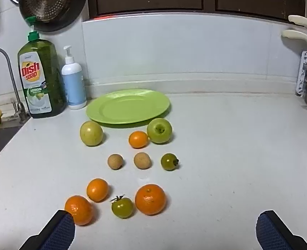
The white pump bottle seen at (x=73, y=85) is how far from the green tomato seen at (x=169, y=162)?
Answer:
It's about 38.9 cm.
Depth check: which is nearer the camera, the spot at pixel (x=72, y=205) or the green plate seen at (x=128, y=107)?
Answer:
The spot at pixel (x=72, y=205) sits closer.
Where along the depth axis is the big orange seen at (x=150, y=200), counting from the camera?
Answer:
Approximately 27.6 cm.
